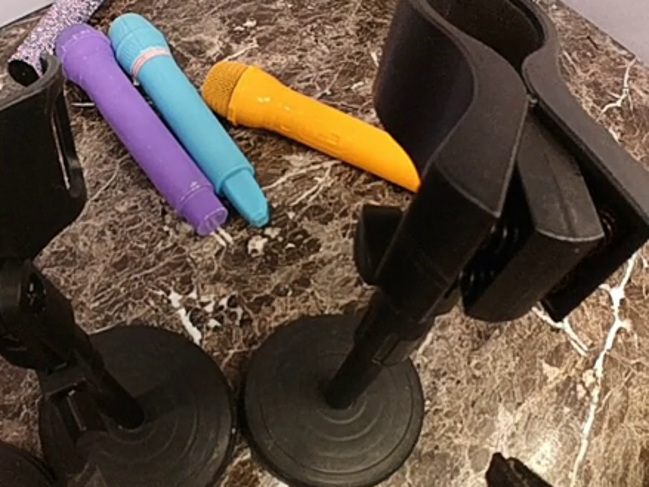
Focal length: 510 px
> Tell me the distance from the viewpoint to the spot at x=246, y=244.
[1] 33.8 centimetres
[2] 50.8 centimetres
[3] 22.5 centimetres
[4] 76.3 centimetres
1
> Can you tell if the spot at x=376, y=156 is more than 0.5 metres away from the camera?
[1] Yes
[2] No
2
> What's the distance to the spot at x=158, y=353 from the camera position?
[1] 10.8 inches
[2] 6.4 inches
1
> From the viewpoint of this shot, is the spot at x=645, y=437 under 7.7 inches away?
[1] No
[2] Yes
1
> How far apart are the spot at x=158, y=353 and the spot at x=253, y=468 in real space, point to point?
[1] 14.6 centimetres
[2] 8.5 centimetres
2
